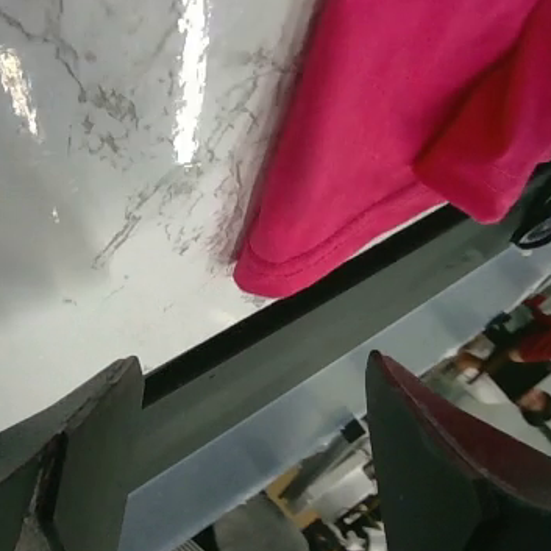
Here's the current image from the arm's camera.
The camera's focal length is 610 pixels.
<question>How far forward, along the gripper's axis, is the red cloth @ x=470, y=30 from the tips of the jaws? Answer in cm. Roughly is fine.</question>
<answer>It's 8cm.</answer>
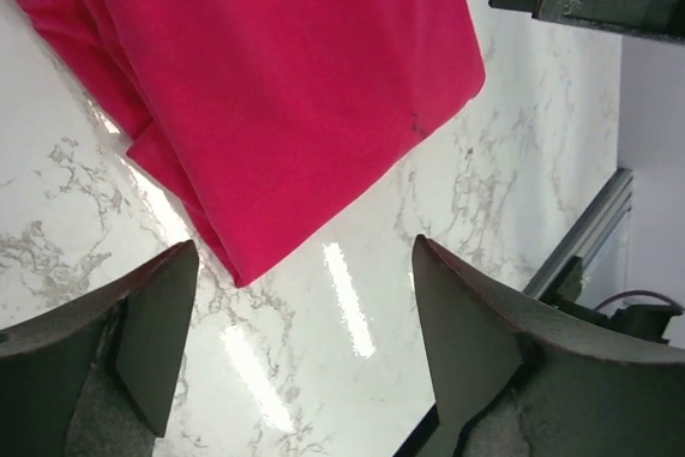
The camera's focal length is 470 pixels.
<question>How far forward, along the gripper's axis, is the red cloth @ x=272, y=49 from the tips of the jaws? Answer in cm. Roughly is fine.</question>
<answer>It's 10cm.</answer>
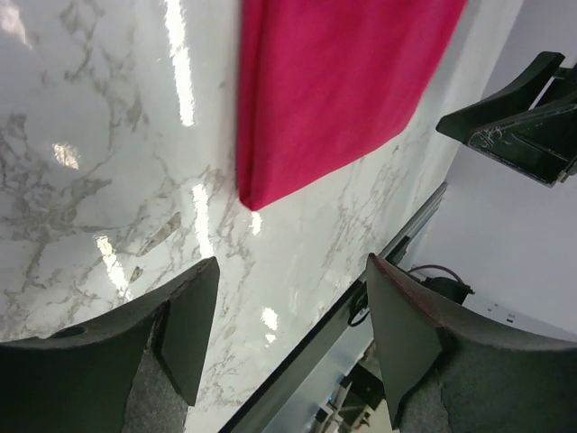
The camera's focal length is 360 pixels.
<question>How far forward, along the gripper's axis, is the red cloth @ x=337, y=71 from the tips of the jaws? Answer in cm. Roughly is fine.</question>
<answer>It's 9cm.</answer>
